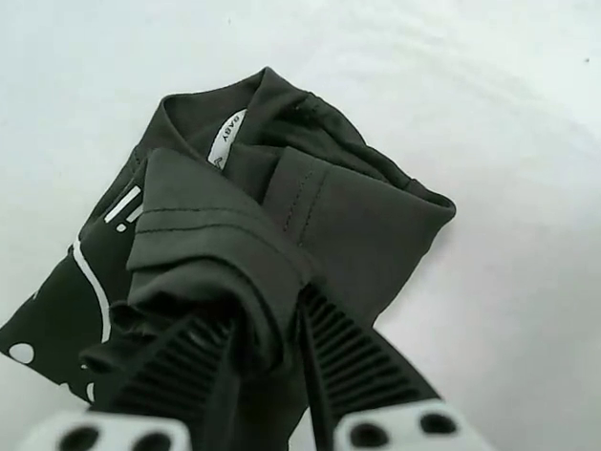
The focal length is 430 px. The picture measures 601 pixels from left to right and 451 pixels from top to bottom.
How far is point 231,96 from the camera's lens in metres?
0.174

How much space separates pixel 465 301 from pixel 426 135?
0.250ft

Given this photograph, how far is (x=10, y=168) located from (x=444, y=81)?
0.200 metres

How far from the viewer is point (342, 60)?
181 mm

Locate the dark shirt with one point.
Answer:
[308,215]

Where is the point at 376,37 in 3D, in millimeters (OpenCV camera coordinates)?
(31, -77, 179)

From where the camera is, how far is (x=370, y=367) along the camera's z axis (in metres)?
0.091

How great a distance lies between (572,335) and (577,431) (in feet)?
0.158

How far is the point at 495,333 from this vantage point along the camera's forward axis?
19.6 centimetres

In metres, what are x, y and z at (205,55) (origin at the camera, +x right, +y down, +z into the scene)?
(-0.041, -0.073, 0.187)

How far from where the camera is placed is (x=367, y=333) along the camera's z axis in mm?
101

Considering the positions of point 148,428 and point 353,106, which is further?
point 353,106

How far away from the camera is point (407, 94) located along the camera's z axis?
0.181 metres

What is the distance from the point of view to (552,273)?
7.44 inches

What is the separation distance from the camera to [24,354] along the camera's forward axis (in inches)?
6.88

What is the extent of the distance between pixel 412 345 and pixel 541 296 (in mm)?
60

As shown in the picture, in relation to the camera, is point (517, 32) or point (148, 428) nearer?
point (148, 428)
